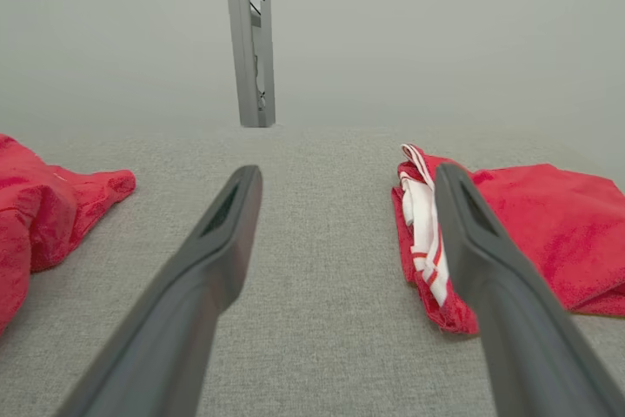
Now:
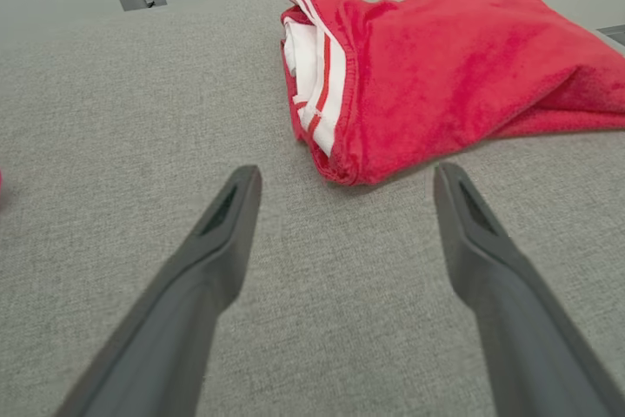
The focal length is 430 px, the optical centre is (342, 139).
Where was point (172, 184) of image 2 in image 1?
[308, 299]
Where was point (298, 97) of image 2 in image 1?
[415, 248]
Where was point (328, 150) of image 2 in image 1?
[441, 301]
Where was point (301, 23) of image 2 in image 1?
[416, 180]
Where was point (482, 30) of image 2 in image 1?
[567, 215]
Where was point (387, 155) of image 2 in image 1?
hidden
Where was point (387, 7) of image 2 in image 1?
[484, 177]
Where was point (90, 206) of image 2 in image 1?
[245, 305]
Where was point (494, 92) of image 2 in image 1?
[575, 273]
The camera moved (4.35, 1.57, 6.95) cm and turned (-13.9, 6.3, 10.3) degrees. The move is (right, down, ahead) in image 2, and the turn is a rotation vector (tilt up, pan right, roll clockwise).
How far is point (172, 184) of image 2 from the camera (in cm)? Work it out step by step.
Match in image 1: (308, 299)
Lens distortion: small
Without the rotation = (308, 299) rotated by (13.9, -6.3, -10.3) degrees = (282, 197)
Parallax in x = 282 - 172 = 110 px
Pixels from centre = 282 - 342 = -60 px
Depth = (focal length * move right - pixels from centre * move ahead) / parallax = (430 * 4.35 - (-60) * 6.95) / 110 = (1870.5 - (-417)) / 110 = 2287.5 / 110 = 20.8 cm
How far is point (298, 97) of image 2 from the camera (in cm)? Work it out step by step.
Match in image 1: (415, 248)
Lens distortion: small
Without the rotation = (415, 248) rotated by (13.9, -6.3, -10.3) degrees = (374, 131)
Parallax in x = 374 - 298 = 76 px
Pixels from centre = 374 - 342 = 32 px
Depth = (focal length * move right - pixels from centre * move ahead) / parallax = (430 * 4.35 - 32 * 6.95) / 76 = (1870.5 - 222.4) / 76 = 1648.1 / 76 = 21.7 cm
